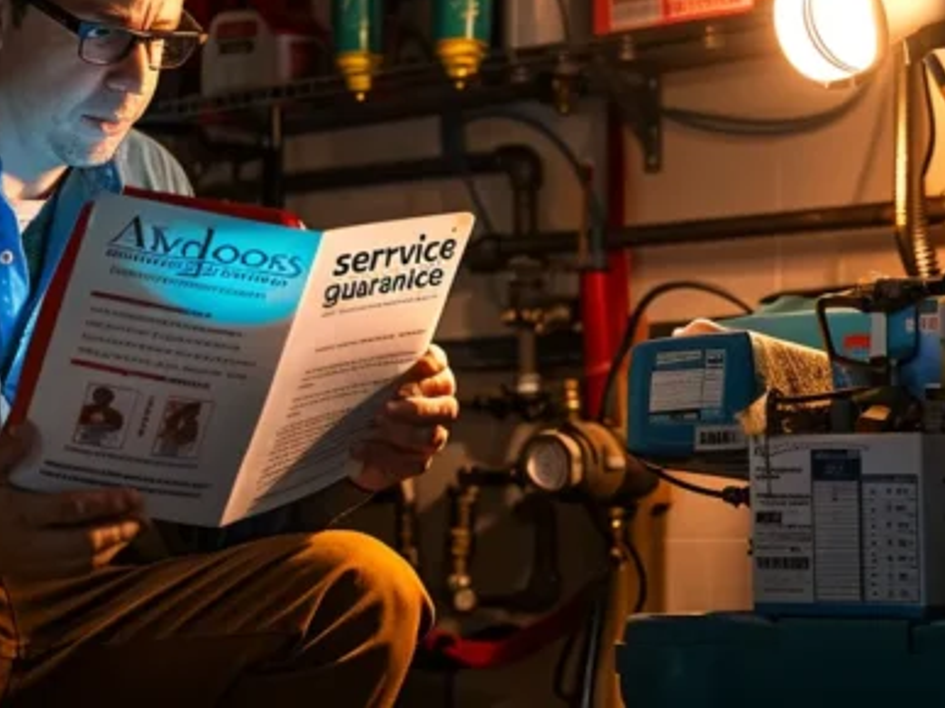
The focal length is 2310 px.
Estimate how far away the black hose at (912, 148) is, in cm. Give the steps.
Endpoints: (913, 50), (915, 276)
Physical span ≈ 27.0 cm
Span in pixels = √((915 - 913)² + (276 - 50)²) = 226 px
Distance = focal length · physical span / span in pixels = 2310 · 27.0 / 226 = 276.0 cm
